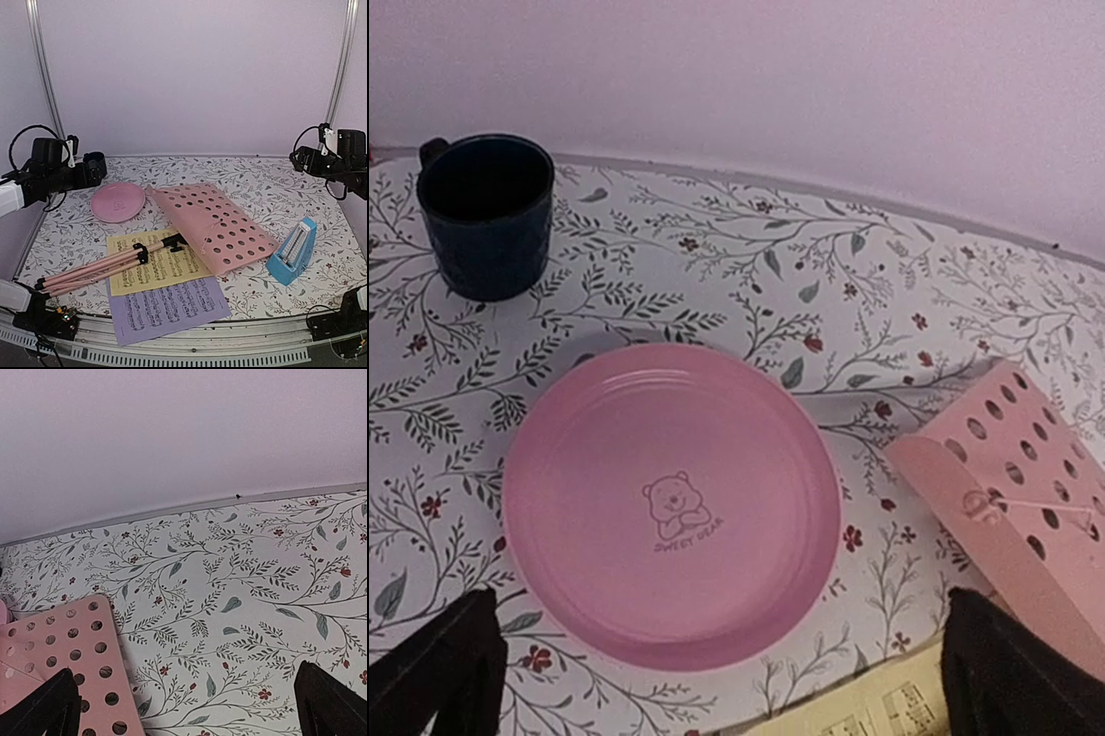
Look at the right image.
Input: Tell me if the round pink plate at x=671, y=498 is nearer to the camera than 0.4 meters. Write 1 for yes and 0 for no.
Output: 1
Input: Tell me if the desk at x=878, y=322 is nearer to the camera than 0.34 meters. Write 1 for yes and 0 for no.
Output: 0
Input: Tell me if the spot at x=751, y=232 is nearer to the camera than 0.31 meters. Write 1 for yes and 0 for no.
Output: 0
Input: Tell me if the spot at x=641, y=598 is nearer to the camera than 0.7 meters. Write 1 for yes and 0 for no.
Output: 1
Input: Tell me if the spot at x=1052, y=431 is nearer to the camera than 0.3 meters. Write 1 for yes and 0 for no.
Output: 0
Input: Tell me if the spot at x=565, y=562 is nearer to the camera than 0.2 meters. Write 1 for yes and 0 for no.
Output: 0
